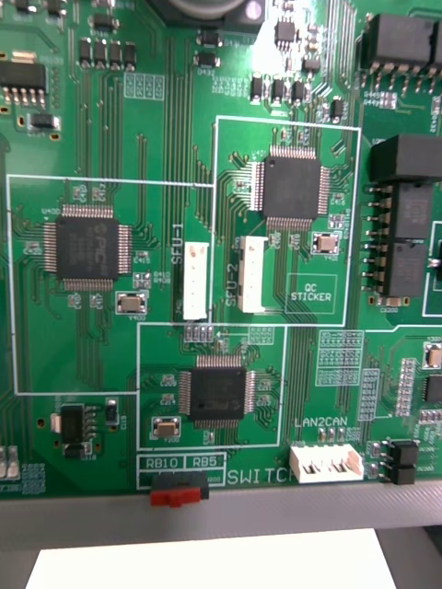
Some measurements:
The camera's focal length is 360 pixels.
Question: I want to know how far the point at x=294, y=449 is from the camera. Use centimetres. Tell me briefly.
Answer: Estimated at 6.9 centimetres.

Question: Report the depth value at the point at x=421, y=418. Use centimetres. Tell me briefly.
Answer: Close to 7.2 centimetres.

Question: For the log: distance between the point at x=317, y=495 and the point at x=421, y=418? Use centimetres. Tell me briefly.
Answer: Approximately 2.6 centimetres.

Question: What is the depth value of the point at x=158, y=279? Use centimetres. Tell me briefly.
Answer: Estimated at 6.2 centimetres.

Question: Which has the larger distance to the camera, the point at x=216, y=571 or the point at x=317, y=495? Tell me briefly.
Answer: The point at x=216, y=571 sits farther back.

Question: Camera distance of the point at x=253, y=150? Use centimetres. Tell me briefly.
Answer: Looks like 6.1 centimetres.

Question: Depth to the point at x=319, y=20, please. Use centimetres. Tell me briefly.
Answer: Maybe 5.9 centimetres.

